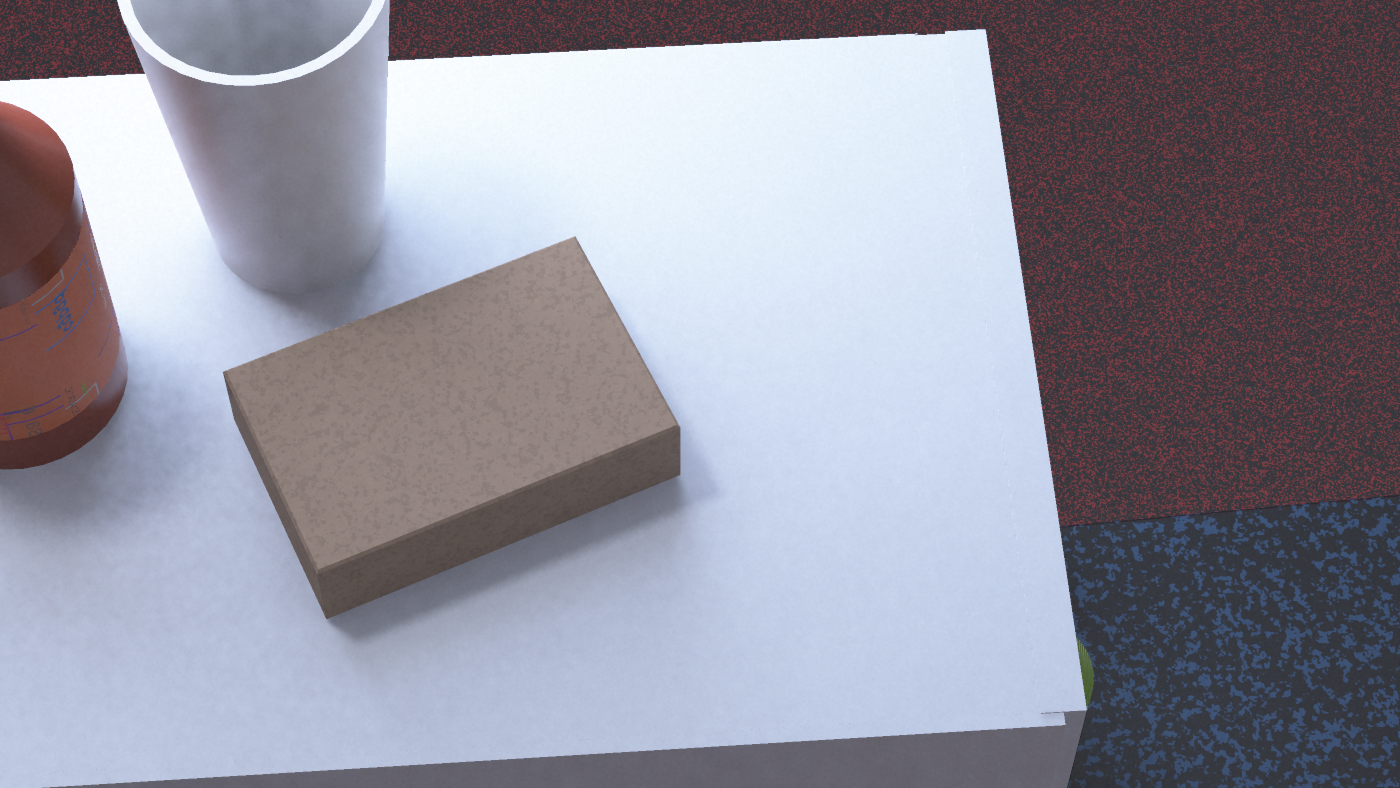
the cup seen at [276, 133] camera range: 77.1 centimetres
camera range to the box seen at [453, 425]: 79.5 centimetres
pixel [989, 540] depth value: 80.8 centimetres
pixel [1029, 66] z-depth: 262.6 centimetres
